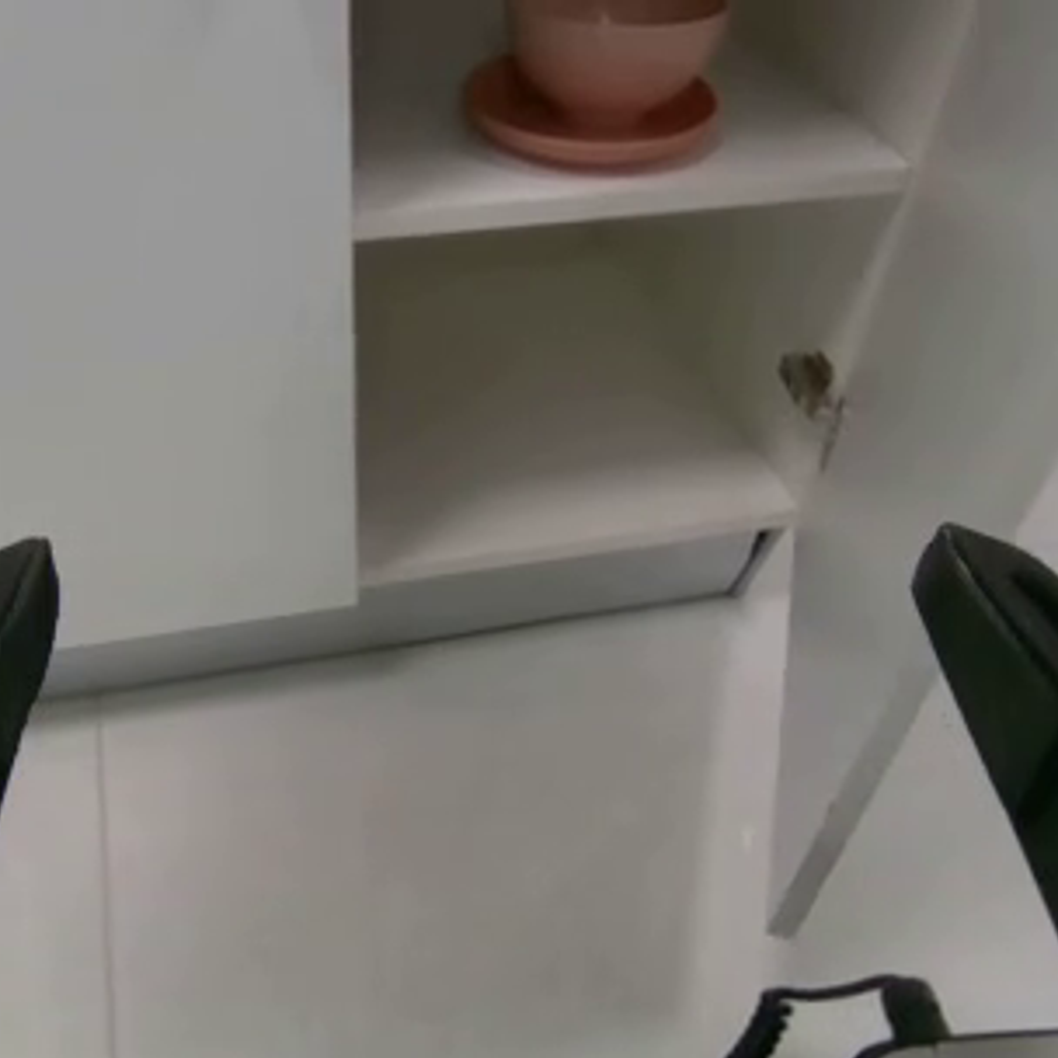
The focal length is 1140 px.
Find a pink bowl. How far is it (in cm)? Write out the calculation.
Pixel: (614, 53)
Opposite edges: (520, 66), (704, 66)
Size in pixels = 704 - 520 = 184 px
Actual size ≈ 11.5 cm
Depth = focal length · actual size / size in pixels = 1140 · 11.5 / 184 = 71.2 cm
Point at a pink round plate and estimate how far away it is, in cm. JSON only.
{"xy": [506, 106], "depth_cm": 71.8}
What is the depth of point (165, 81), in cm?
56.2
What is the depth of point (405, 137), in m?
0.723
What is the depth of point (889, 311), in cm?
76.0
